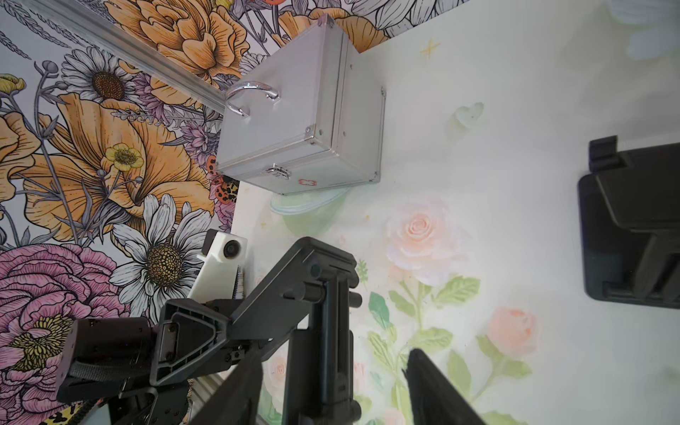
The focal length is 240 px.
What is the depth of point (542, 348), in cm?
24.6
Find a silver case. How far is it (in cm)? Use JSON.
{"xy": [305, 143], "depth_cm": 29.7}
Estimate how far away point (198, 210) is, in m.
0.655
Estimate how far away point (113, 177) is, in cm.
52.4
